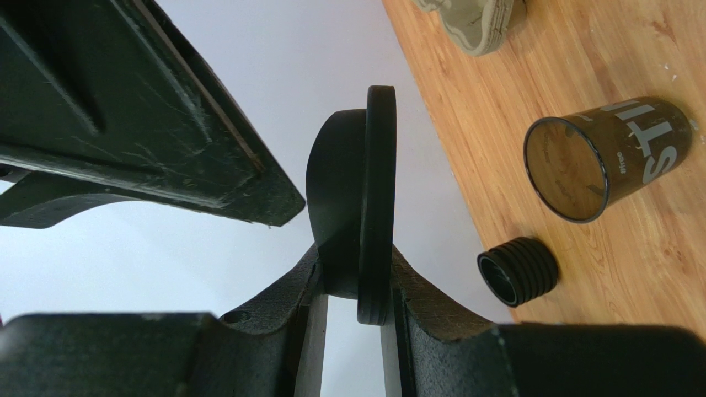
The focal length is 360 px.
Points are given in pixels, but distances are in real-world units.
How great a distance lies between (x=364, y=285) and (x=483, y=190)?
0.589 metres

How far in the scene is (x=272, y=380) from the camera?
0.057m

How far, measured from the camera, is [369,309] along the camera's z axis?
0.109 metres

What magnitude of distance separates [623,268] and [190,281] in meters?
0.683

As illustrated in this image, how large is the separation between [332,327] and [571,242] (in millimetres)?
454

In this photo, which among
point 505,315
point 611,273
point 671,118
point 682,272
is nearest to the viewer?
point 671,118

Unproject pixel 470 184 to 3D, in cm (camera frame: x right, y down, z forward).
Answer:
(21.7, -3.4, 69.1)

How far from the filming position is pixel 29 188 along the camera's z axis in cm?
13.4

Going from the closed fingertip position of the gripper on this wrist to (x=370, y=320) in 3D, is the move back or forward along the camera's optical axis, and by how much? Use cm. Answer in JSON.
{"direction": "back", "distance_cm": 3.7}

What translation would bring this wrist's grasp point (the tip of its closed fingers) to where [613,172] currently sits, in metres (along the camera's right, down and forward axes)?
(0.174, -0.039, 0.092)

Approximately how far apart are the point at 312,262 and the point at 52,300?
0.800 metres

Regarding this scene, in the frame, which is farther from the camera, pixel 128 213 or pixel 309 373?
pixel 128 213

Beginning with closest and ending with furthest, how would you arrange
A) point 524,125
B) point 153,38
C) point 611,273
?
point 153,38
point 611,273
point 524,125

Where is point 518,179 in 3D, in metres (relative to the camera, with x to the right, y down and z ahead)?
(0.234, -0.033, 0.520)

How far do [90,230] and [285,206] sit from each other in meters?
0.733

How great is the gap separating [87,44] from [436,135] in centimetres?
72.3

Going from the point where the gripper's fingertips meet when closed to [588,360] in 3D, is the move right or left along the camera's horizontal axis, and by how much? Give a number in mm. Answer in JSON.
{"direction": "right", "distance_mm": 20}

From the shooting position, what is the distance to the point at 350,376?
2.310ft

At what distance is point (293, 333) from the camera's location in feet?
0.223

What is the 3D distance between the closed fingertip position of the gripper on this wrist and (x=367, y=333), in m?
0.614

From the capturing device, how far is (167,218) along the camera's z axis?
0.684 meters

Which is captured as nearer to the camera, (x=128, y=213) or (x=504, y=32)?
(x=504, y=32)

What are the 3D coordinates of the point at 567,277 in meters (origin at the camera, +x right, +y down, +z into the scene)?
(0.291, 0.105, 0.495)

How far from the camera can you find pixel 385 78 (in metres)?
0.764

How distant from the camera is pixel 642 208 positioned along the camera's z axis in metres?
0.333

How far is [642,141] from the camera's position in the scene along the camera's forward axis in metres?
0.249

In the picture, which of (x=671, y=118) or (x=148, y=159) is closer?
(x=148, y=159)
